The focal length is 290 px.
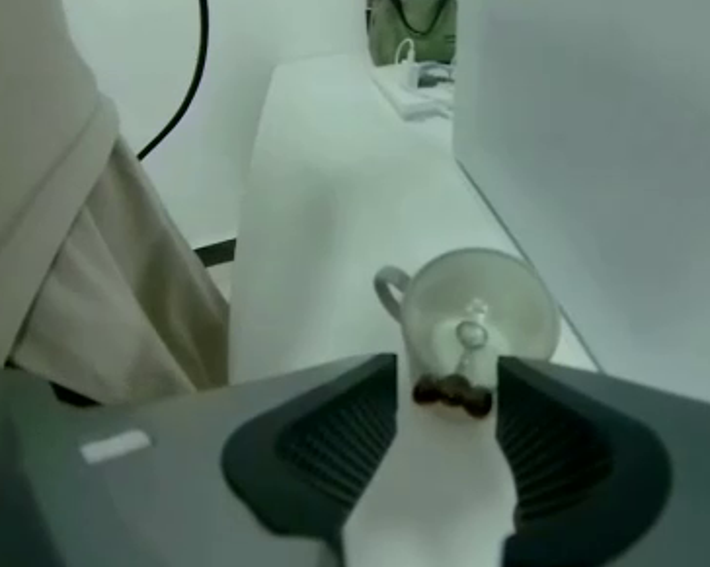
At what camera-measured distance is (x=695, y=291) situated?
3.01 inches

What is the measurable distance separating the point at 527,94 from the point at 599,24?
0.080m

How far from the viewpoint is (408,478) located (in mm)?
182

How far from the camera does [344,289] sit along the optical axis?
0.271m

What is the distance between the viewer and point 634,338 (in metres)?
0.125

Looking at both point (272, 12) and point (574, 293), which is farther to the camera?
point (272, 12)

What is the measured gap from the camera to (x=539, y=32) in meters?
0.115

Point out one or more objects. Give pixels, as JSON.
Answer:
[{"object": "shiny spoon", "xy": [469, 328]}]

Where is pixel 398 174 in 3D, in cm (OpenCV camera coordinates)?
(5.1, -13.5, 34.7)

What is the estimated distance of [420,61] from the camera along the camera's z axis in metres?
0.552

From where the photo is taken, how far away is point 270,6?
60.8 cm

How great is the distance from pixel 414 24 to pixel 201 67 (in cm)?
51.2

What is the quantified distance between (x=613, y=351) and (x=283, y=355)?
244 millimetres

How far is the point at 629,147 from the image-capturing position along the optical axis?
0.294ft

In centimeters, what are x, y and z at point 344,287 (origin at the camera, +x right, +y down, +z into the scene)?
(-1.0, 0.4, 27.2)

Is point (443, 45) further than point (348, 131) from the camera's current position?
Yes

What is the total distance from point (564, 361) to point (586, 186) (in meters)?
0.136

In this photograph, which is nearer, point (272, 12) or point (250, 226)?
point (250, 226)
